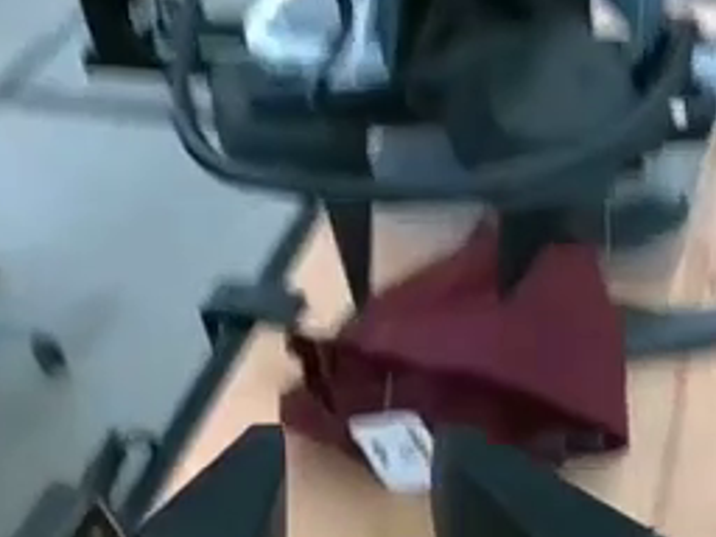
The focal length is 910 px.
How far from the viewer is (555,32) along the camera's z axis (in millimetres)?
301

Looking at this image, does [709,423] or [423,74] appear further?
[709,423]

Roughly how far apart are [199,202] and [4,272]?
0.481m

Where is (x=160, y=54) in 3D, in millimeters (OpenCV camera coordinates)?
(-172, -185, 771)

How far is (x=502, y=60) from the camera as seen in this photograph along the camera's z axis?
0.297 m

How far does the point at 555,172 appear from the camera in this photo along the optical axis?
0.281 meters

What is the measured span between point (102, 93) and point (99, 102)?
52 millimetres

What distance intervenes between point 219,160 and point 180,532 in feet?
0.798

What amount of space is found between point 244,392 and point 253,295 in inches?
2.77

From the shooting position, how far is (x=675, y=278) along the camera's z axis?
1.731ft

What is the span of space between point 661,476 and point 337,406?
0.155m

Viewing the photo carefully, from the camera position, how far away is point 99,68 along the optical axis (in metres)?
0.783

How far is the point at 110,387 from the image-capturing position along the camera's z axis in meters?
1.689

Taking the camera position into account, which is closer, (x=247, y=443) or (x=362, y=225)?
(x=247, y=443)

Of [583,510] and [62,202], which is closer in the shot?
[583,510]

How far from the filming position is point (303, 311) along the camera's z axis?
541 mm

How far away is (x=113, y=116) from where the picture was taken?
248.9 centimetres

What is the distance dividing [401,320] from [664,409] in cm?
13.9

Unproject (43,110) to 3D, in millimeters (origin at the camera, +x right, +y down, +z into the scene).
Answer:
(-925, -464, 2574)

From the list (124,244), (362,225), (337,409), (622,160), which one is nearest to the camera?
(622,160)

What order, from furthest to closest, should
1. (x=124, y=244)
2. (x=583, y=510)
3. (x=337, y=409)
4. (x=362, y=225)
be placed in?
1. (x=124, y=244)
2. (x=337, y=409)
3. (x=362, y=225)
4. (x=583, y=510)

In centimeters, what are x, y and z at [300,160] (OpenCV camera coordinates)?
(-2.1, -3.7, 31.0)

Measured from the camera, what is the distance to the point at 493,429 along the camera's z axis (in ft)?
1.362
